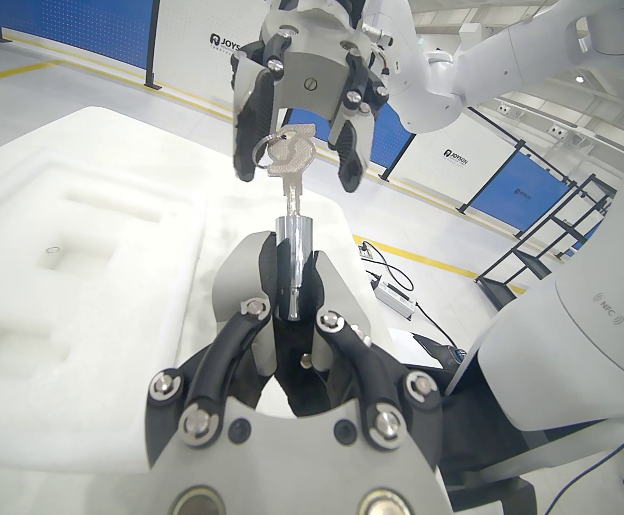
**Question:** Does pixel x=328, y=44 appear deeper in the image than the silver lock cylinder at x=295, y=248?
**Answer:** yes

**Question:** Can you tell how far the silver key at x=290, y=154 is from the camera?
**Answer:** roughly 13 cm

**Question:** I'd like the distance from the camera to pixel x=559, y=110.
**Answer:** roughly 367 cm

